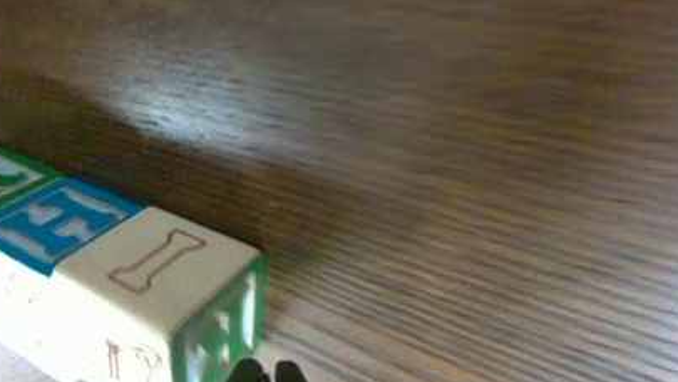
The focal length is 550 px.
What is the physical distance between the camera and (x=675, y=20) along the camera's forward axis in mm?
68

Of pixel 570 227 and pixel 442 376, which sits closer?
pixel 570 227

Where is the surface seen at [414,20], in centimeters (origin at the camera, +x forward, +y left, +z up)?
(8.0, -1.1, 2.4)

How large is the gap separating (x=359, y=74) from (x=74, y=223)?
0.231 ft

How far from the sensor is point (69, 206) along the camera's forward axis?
0.384 feet

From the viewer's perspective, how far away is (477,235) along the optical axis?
90 mm

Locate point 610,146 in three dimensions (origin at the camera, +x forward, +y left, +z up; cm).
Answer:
(7.6, -3.5, 0.6)

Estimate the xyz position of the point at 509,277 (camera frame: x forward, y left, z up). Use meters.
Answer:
(0.091, -0.027, -0.014)

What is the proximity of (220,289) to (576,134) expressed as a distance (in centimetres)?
6.3

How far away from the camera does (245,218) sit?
0.363ft

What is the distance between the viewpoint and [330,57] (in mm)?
88

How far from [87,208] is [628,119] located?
0.103 m

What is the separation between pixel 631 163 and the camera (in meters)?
0.076

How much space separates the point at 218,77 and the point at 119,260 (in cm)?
4.0

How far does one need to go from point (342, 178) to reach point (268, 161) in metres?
0.015

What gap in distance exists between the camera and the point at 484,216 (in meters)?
0.088

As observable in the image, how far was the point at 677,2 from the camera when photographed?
0.067 meters

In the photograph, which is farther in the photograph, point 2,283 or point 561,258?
point 2,283

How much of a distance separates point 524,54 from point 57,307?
0.092 meters

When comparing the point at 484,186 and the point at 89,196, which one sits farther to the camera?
the point at 89,196

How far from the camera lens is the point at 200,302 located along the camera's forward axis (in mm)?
95
